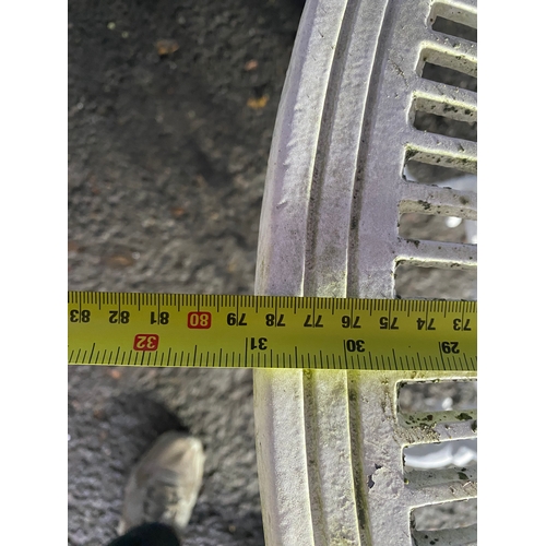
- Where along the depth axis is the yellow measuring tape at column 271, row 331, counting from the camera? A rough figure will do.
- Somewhere near 0.19 m.
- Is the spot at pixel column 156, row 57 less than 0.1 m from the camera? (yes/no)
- no
